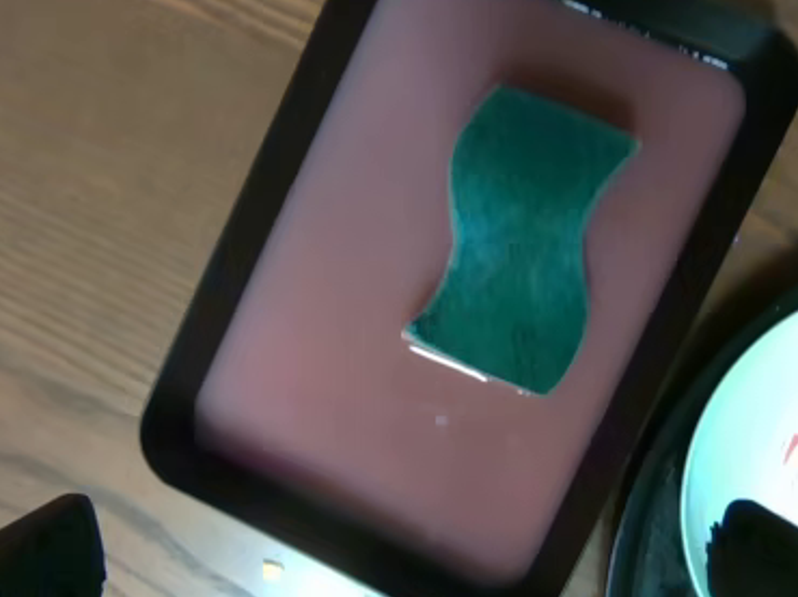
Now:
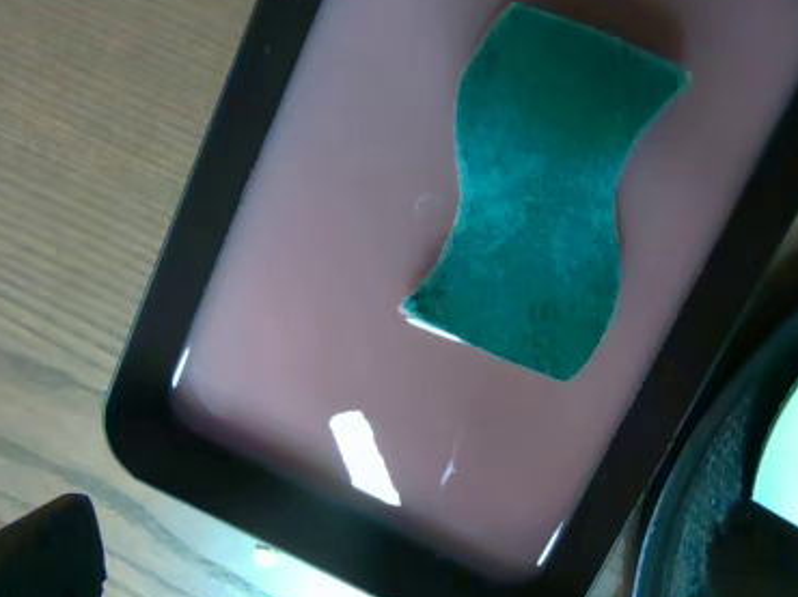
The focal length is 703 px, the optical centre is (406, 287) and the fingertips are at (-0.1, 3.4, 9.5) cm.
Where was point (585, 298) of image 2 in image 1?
[559, 324]
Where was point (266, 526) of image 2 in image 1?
[278, 530]
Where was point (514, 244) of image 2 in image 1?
[499, 279]
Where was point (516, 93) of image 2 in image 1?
[500, 156]
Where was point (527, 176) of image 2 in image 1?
[509, 223]
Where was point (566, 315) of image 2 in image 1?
[542, 339]
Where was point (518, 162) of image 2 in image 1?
[502, 212]
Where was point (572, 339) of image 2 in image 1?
[549, 359]
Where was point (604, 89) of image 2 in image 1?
[571, 154]
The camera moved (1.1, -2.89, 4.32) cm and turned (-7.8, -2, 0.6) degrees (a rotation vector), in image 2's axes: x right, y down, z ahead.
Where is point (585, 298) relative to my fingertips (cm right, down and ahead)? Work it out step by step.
In image 1: (559, 324)
Lens distortion: small
With the camera's turn undone = (559, 324) rotated by (7.8, 2, -0.6) degrees = (585, 226)
Parallax in y = 226 - 298 = -72 px
Pixels from centre = 226 - 287 = -61 px
Depth = (focal length · move down - pixels from centre · move ahead) / parallax = (703 · (-2.89) - (-61) · 4.32) / (-72) = (-2031.67 - (-263.52)) / (-72) = -1768.15 / (-72) = 24.6 cm
Right of the camera = (x - centre x) · depth / focal length = (585 - 406) · 24.6 / 703 = 6.3 cm
Down from the camera = (y - centre y) · depth / focal length = (298 - 287) · 24.6 / 703 = 0.4 cm
Offset = (right, down, depth) - fingertips = (6.3, 0.4, 24.6) - (-0.1, 3.4, 9.5) = (6.4, -3.0, 15.1) cm
Between the fingers? no
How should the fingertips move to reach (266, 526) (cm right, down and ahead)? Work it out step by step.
In image 1: (278, 530)
Lens distortion: small
With the camera's turn undone = (278, 530) rotated by (7.8, 2, -0.6) degrees = (309, 427)
Parallax in y = 427 - 526 = -99 px
Pixels from centre = 427 - 287 = 140 px
Depth = (focal length · move down - pixels from centre · move ahead) / parallax = (703 · (-2.89) - 140 · 4.32) / (-99) = (-2031.67 - 604.8) / (-99) = -2636.47 / (-99) = 26.6 cm
Right of the camera = (x - centre x) · depth / focal length = (266 - 406) · 26.6 / 703 = -5.3 cm
Down from the camera = (y - centre y) · depth / focal length = (526 - 287) · 26.6 / 703 = 9.0 cm
Offset = (right, down, depth) - fingertips = (-5.3, 9.0, 26.6) - (-0.1, 3.4, 9.5) = (-5.2, 5.6, 17.1) cm
Between the fingers? no
